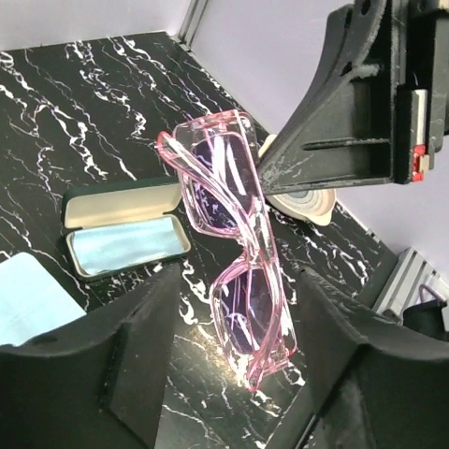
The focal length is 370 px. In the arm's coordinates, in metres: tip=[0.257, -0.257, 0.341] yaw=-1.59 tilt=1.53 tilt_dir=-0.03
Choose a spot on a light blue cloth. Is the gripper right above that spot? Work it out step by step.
Light blue cloth: at (119, 247)
Where the gripper would land: (101, 417)
Error right in the image ≈ -0.027 m (measured in the arm's xy plane; from this camera angle, the point appears right of the landing spot)
Error up in the image ≈ 0.202 m
Image right, in the arm's axes = (cos(yaw), sin(yaw)) = (cos(-1.59), sin(-1.59)) = (-0.019, -1.000)
Image up, in the arm's axes = (-sin(yaw), cos(yaw)) = (1.000, -0.019)
Move = error right × image right + error up × image up = -0.027 × (-0.019, -1.000) + 0.202 × (1.000, -0.019) = (0.203, 0.023) m
New position = tip + move = (0.257, -0.257) + (0.203, 0.023) = (0.460, -0.234) m
Distance to move = √(0.203² + 0.023²) = 0.204 m
Lined up (within 0.02 m)? 0.204 ≥ 0.02, so no
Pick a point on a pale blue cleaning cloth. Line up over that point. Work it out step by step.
Pale blue cleaning cloth: at (12, 303)
Where the gripper would land: (101, 417)
Error right in the image ≈ -0.121 m
Error up in the image ≈ 0.102 m
Image right, in the arm's axes = (cos(yaw), sin(yaw)) = (cos(-1.59), sin(-1.59)) = (-0.019, -1.000)
Image up, in the arm's axes = (-sin(yaw), cos(yaw)) = (1.000, -0.019)
Move = error right × image right + error up × image up = -0.121 × (-0.019, -1.000) + 0.102 × (1.000, -0.019) = (0.104, 0.119) m
New position = tip + move = (0.257, -0.257) + (0.104, 0.119) = (0.361, -0.138) m
Distance to move = √(0.104² + 0.119²) = 0.158 m
Lined up to begin with (within 0.02 m)? 0.158 ≥ 0.02, so no
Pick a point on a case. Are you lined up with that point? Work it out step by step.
Case: at (106, 205)
Where the gripper would land: (101, 417)
Error right in the image ≈ -0.058 m
Error up in the image ≈ 0.230 m
Image right, in the arm's axes = (cos(yaw), sin(yaw)) = (cos(-1.59), sin(-1.59)) = (-0.019, -1.000)
Image up, in the arm's axes = (-sin(yaw), cos(yaw)) = (1.000, -0.019)
Move = error right × image right + error up × image up = -0.058 × (-0.019, -1.000) + 0.230 × (1.000, -0.019) = (0.231, 0.054) m
New position = tip + move = (0.257, -0.257) + (0.231, 0.054) = (0.488, -0.203) m
Distance to move = √(0.231² + 0.054²) = 0.237 m
Lined up (within 0.02 m)? 0.237 ≥ 0.02, so no
